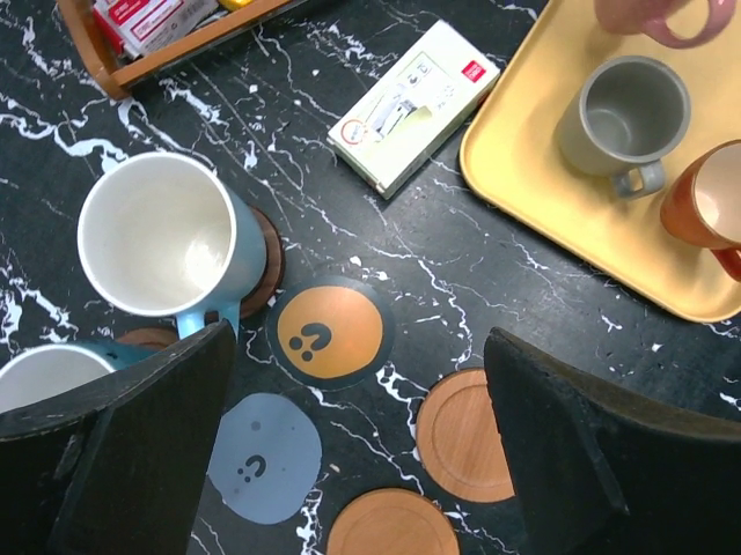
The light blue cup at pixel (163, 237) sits 19.1 cm from the gripper's fingertips.
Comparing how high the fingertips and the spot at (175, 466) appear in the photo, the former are higher.
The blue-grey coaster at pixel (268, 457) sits 21.0 cm from the gripper's fingertips.
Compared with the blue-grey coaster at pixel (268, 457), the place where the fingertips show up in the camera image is higher.
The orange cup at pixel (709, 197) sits 24.5 cm from the gripper's fingertips.
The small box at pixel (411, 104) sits 20.4 cm from the gripper's fingertips.
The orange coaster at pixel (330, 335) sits 17.7 cm from the gripper's fingertips.
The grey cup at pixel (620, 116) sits 27.7 cm from the gripper's fingertips.
